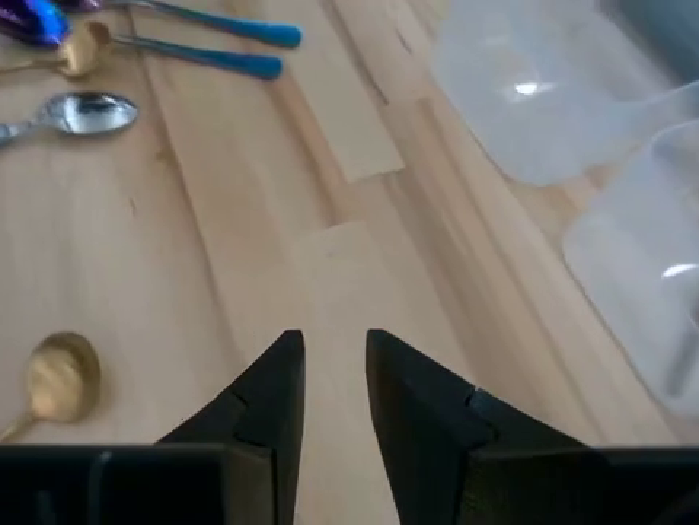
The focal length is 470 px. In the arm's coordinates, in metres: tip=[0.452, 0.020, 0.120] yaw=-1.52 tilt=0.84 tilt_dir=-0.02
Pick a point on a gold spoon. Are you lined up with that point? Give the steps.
Gold spoon: pixel (64, 374)
Where the gripper would land if it went straight down: (296, 430)
Error right in the image ≈ -0.104 m
Error up in the image ≈ 0.019 m
Image right, in the arm's axes = (cos(yaw), sin(yaw)) = (cos(-1.52), sin(-1.52)) = (0.051, -0.999)
Image up, in the arm's axes = (-sin(yaw), cos(yaw)) = (0.999, 0.051)
Move = error right × image right + error up × image up = -0.104 × (0.051, -0.999) + 0.019 × (0.999, 0.051) = (0.014, 0.105) m
Goal = tip + move = (0.452, 0.020) + (0.014, 0.105) = (0.466, 0.125) m
Length of the move = √(0.014² + 0.105²) = 0.106 m
Lined up (within 0.02 m)? 0.106 ≥ 0.02, so no
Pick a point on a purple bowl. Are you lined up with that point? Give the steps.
Purple bowl: pixel (29, 21)
Where the gripper would land if it went straight down: (296, 430)
Error right in the image ≈ -0.169 m
Error up in the image ≈ 0.230 m
Image right, in the arm's axes = (cos(yaw), sin(yaw)) = (cos(-1.52), sin(-1.52)) = (0.051, -0.999)
Image up, in the arm's axes = (-sin(yaw), cos(yaw)) = (0.999, 0.051)
Move = error right × image right + error up × image up = -0.169 × (0.051, -0.999) + 0.230 × (0.999, 0.051) = (0.221, 0.181) m
Goal = tip + move = (0.452, 0.020) + (0.221, 0.181) = (0.673, 0.201) m
Length of the move = √(0.221² + 0.181²) = 0.286 m
Lined up (within 0.02 m)? 0.286 ≥ 0.02, so no
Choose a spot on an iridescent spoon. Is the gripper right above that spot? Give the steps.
Iridescent spoon: pixel (281, 35)
Where the gripper would land if it went straight down: (296, 430)
Error right in the image ≈ -0.014 m
Error up in the image ≈ 0.260 m
Image right, in the arm's axes = (cos(yaw), sin(yaw)) = (cos(-1.52), sin(-1.52)) = (0.051, -0.999)
Image up, in the arm's axes = (-sin(yaw), cos(yaw)) = (0.999, 0.051)
Move = error right × image right + error up × image up = -0.014 × (0.051, -0.999) + 0.260 × (0.999, 0.051) = (0.259, 0.027) m
Goal = tip + move = (0.452, 0.020) + (0.259, 0.027) = (0.711, 0.047) m
Length of the move = √(0.259² + 0.027²) = 0.260 m
Lined up (within 0.02 m)? 0.260 ≥ 0.02, so no
